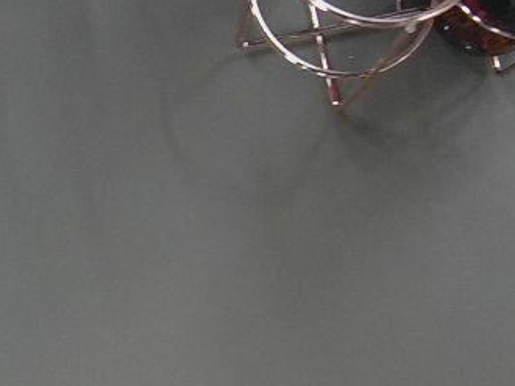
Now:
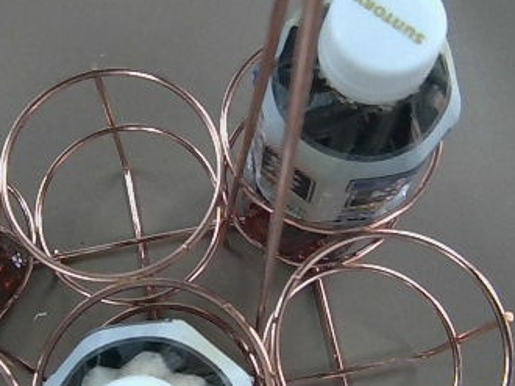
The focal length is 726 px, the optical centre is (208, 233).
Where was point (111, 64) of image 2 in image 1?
out of view
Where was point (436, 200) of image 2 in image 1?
out of view
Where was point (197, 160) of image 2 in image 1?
out of view
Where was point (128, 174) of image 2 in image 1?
out of view
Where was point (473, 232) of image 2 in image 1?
out of view
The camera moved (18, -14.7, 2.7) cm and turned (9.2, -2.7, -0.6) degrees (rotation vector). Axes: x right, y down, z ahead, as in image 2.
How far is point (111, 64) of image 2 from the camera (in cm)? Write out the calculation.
In image 1: out of view, so can't triangulate
Estimated depth: about 41.9 cm
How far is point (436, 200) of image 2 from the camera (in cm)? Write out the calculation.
In image 1: out of view, so can't triangulate
Estimated depth: about 39.7 cm
